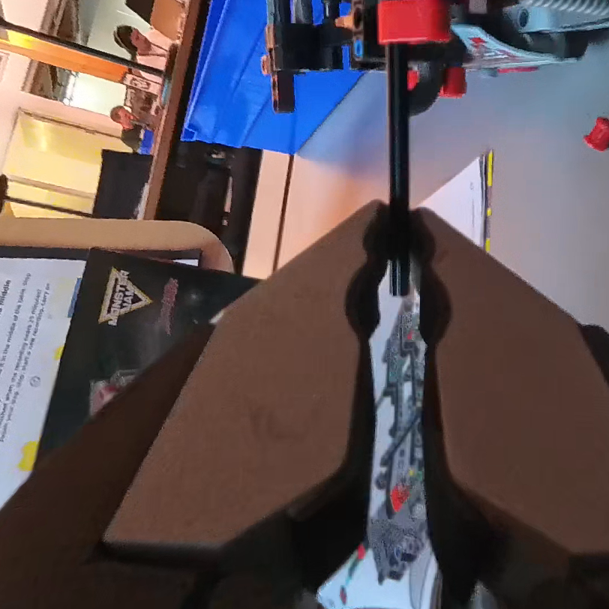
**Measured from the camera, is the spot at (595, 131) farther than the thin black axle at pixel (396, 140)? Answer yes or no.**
Yes.

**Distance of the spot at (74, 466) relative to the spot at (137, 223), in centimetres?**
43.4 cm.

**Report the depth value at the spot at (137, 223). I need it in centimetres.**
49.5 cm.

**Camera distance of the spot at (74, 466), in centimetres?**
8.0 cm.

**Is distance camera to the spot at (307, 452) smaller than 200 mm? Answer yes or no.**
Yes.

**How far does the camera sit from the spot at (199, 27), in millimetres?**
1960 mm.

